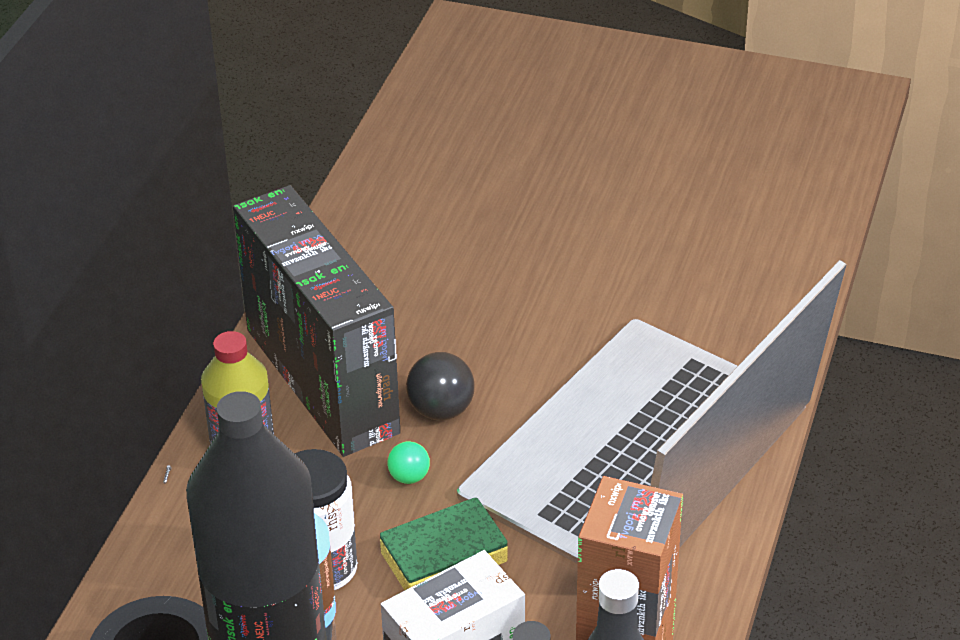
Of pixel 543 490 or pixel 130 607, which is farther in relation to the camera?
pixel 543 490

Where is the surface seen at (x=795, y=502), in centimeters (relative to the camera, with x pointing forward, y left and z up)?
(330.1, -48.6, -28.1)

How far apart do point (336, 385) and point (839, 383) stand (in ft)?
5.460

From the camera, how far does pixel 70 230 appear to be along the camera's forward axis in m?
2.523

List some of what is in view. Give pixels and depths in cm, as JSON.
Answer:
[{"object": "ball", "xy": [440, 386], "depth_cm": 205.0}, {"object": "box", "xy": [318, 319], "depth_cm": 197.6}]

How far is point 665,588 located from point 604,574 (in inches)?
4.44

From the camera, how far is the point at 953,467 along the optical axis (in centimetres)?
335.1

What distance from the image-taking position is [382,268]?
2.269 m

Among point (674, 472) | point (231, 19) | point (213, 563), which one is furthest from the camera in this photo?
point (231, 19)

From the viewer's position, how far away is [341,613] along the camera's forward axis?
191.4 cm

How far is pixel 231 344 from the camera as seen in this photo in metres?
1.968

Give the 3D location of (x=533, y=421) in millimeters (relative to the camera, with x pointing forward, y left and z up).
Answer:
(2076, -52, -98)

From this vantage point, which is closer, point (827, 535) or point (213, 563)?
point (213, 563)

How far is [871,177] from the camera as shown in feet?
7.784

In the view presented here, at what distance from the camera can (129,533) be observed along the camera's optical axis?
1990mm

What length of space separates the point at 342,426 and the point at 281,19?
94.63 inches

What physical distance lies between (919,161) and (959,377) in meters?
0.408

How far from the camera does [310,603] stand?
155.8cm
